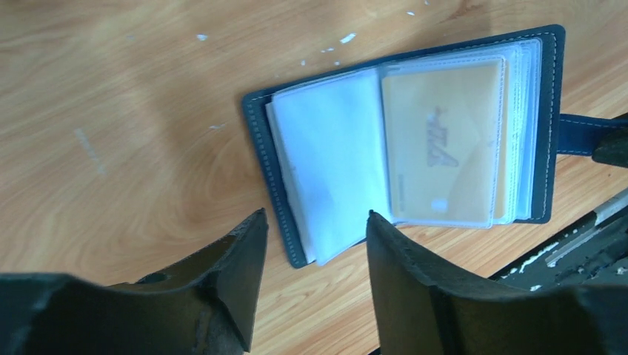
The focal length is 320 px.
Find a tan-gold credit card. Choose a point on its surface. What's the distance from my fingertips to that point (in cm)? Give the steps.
Where the fingertips would meet: at (316, 218), depth ≈ 14.9 cm
Tan-gold credit card: at (443, 100), depth ≈ 15.8 cm
Ahead = object depth - fingertip depth = 15.8 - 14.9 = 0.9 cm
Right of the fingertips ≈ 6.3 cm
Down from the fingertips ≈ -5.7 cm
Distance = √(ahead² + right² + down²) = √(0.9² + 6.3² + (-5.7)²) = 8.5 cm
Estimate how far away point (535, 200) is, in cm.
16.5
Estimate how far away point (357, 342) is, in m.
0.233
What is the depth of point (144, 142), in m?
0.146
